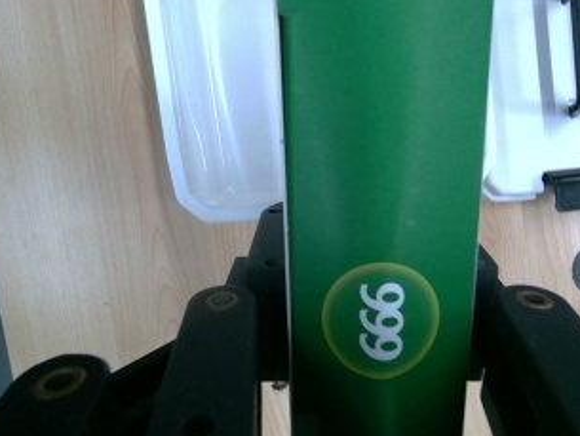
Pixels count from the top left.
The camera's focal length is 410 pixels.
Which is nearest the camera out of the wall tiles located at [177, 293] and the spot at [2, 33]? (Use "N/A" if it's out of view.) N/A
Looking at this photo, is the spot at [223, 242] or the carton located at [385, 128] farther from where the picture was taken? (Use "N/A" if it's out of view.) the spot at [223, 242]
